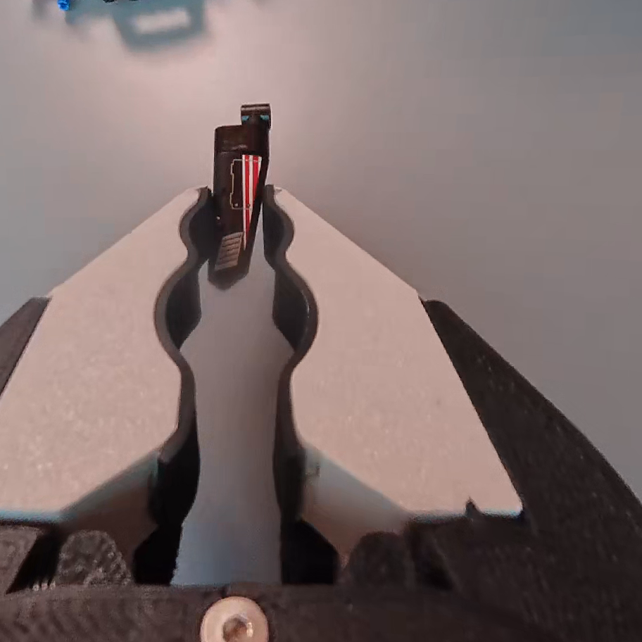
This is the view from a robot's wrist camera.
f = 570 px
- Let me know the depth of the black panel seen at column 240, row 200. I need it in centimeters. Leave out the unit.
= 14.5
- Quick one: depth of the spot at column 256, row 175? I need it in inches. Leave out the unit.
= 5.8
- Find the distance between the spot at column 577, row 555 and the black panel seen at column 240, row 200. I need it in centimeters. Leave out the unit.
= 10.7
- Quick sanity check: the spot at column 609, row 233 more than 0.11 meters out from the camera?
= yes
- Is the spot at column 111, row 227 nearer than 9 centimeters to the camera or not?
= no
